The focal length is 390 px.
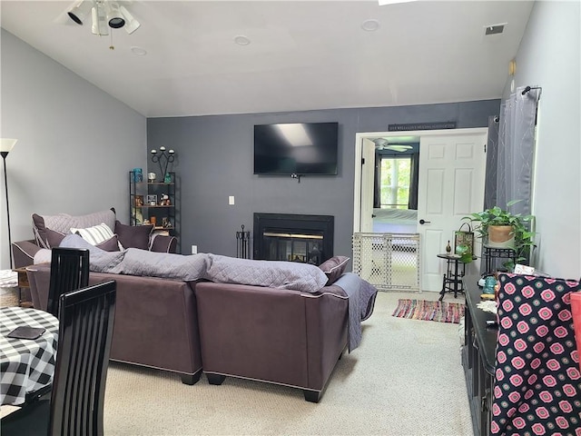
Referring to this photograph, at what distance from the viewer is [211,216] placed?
6.14 meters

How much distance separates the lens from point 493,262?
359 centimetres

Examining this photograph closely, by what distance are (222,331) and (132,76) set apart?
402 cm

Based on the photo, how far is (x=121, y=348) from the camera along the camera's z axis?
105 inches

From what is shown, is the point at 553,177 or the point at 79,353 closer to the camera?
the point at 79,353

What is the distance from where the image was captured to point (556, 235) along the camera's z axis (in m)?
2.08

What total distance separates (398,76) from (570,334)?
3.81 metres

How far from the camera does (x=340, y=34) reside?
3.74 meters

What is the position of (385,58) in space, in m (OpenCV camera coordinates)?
(0.99, -1.66, 4.09)

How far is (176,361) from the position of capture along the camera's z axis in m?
2.54

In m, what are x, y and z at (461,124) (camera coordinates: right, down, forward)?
(2.13, -1.16, 4.88)

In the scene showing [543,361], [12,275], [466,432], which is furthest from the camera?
[12,275]

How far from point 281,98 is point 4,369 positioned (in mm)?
4545

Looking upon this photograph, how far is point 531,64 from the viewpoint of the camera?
2.90m

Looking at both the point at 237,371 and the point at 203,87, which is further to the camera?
the point at 203,87

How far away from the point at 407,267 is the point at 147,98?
4409 mm

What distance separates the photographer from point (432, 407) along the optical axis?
93.0 inches

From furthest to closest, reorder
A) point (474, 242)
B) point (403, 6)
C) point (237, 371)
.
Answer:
point (474, 242)
point (403, 6)
point (237, 371)

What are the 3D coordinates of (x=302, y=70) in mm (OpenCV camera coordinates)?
(142, -1707, 4539)

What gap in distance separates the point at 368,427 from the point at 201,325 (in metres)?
1.14

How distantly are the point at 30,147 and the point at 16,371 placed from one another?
4018mm

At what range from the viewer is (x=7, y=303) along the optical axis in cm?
409

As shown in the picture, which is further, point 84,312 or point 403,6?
point 403,6
